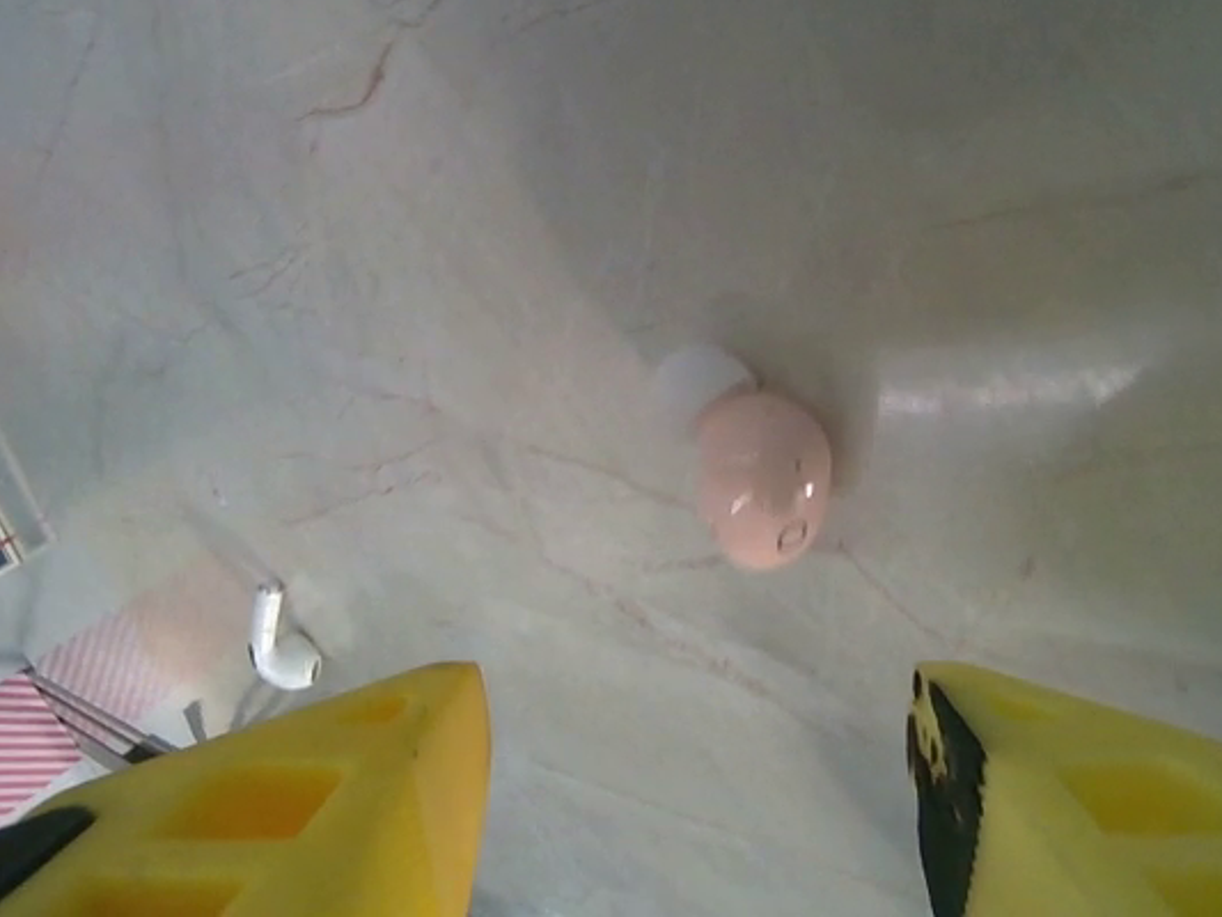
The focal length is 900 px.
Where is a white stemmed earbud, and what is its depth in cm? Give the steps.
Pixel: (280, 643)
Edges: (252, 605), (304, 689)
Size in the image = √((304 - 252)² + (689 - 605)²) = 99 px
Actual size ≈ 2.8 cm
Distance from the camera = focal length · actual size / size in the image = 900 · 2.8 / 99 = 25.5 cm
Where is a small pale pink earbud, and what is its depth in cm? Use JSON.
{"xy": [762, 477], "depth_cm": 10.3}
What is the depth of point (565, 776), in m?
0.196
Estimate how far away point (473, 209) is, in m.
0.125
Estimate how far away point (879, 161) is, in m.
0.087
